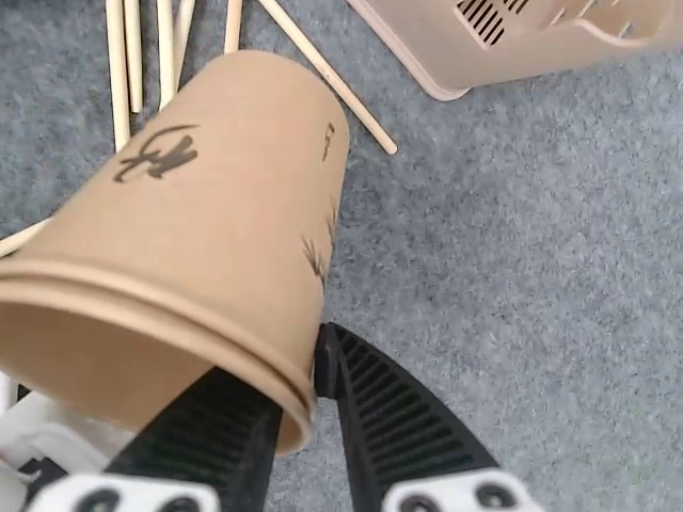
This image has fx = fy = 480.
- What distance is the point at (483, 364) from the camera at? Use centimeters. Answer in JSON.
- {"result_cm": 29.6}
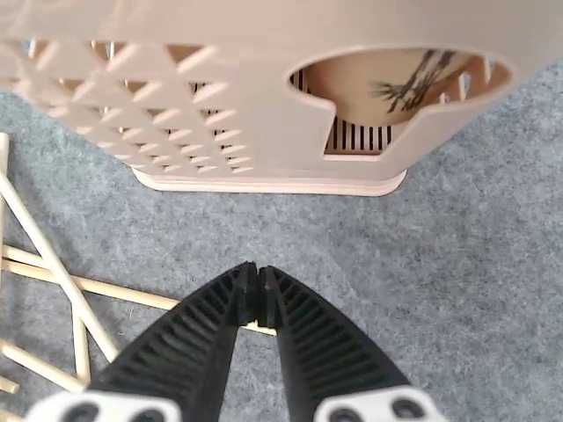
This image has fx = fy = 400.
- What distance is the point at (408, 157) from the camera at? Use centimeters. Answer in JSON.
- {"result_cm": 15.1}
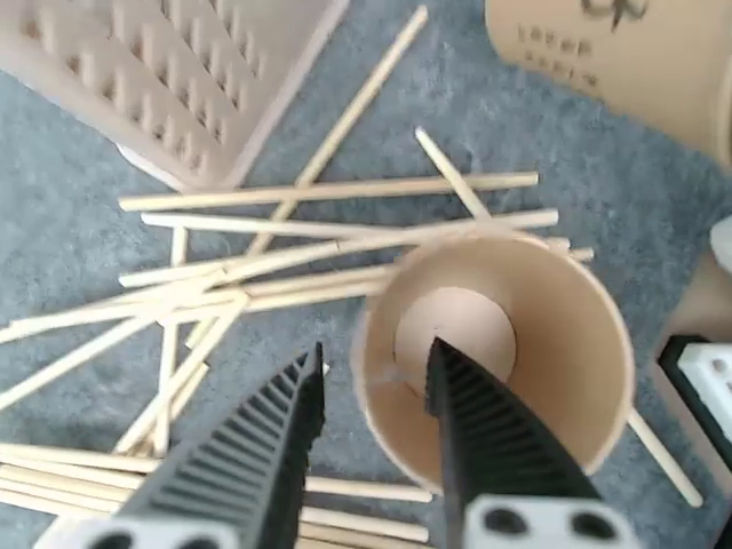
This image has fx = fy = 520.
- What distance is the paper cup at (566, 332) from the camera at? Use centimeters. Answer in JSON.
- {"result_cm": 17.1}
